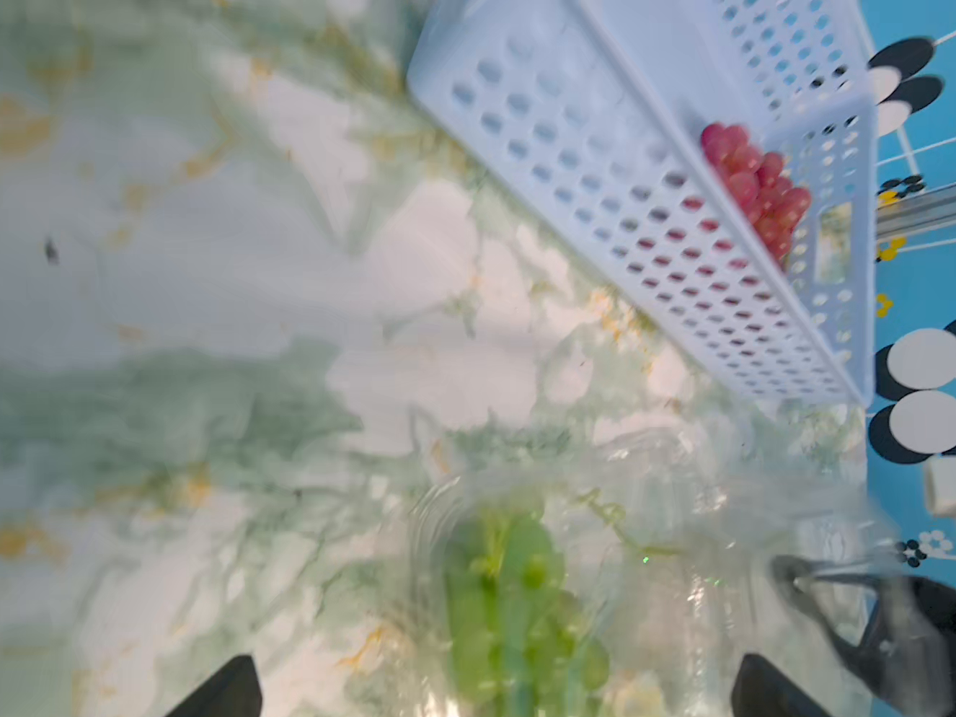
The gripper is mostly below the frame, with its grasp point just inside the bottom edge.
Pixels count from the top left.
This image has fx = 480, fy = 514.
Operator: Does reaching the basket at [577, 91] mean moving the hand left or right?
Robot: Right
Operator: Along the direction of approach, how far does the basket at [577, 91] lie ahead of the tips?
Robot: 12.8 cm
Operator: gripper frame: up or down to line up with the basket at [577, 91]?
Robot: Up
